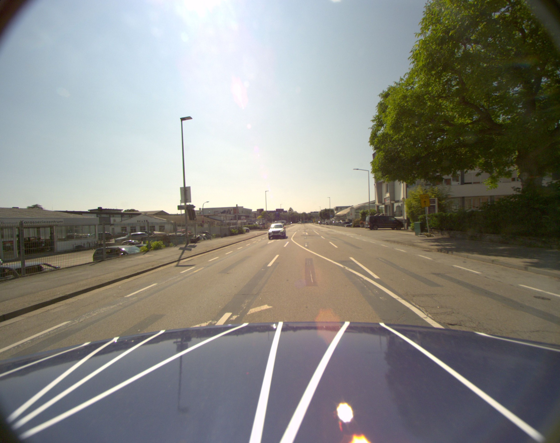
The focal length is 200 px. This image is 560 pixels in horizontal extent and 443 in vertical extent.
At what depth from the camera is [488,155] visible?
419 inches

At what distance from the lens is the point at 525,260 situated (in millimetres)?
6839

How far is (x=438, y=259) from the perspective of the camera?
802 cm

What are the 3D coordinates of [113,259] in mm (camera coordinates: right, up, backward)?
(-7683, -1621, -8988)

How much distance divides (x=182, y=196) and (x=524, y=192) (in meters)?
18.8

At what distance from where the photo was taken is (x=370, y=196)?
31294 millimetres

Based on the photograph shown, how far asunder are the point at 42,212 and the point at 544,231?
166 feet

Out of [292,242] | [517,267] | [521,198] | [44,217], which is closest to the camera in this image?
[517,267]

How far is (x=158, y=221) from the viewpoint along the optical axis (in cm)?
5432

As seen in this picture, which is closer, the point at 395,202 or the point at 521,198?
the point at 521,198

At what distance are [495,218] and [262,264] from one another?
11.3 m

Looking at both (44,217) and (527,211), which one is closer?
(527,211)

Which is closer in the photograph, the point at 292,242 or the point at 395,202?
the point at 292,242

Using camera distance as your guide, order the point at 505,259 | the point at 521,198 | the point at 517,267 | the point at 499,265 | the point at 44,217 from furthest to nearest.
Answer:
1. the point at 44,217
2. the point at 521,198
3. the point at 505,259
4. the point at 499,265
5. the point at 517,267

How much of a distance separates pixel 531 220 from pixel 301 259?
9.59 meters

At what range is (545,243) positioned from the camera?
7.54 metres

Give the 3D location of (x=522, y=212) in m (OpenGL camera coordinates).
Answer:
(10.47, 0.48, -8.55)

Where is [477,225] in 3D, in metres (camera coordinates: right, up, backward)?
(10.37, -0.10, -10.39)

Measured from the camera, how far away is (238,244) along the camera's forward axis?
16441mm

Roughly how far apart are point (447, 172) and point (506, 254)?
17.3 feet

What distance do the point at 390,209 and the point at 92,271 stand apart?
3611cm

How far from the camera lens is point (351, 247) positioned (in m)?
11.5

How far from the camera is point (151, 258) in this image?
9687mm
